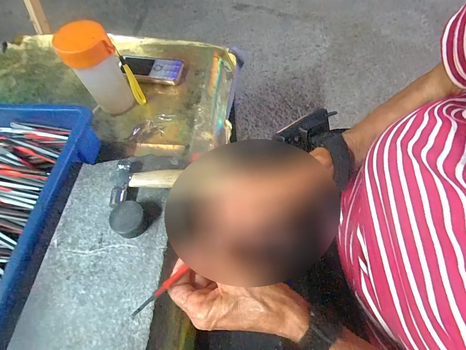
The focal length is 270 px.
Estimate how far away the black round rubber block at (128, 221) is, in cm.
29.7
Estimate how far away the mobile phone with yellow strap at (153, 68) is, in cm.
49.9
